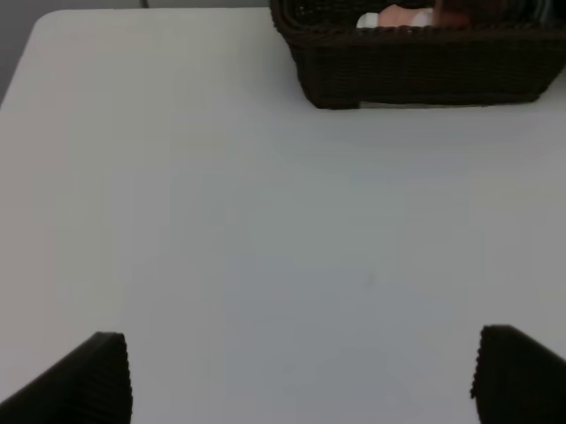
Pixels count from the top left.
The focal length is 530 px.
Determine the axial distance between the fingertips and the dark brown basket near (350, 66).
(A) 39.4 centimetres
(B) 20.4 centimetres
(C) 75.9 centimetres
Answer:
(A)
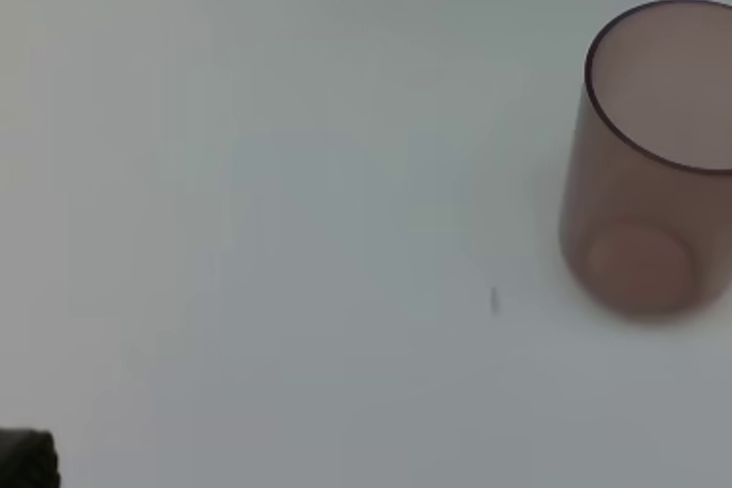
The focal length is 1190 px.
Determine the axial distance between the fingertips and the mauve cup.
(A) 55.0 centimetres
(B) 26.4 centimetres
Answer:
(B)
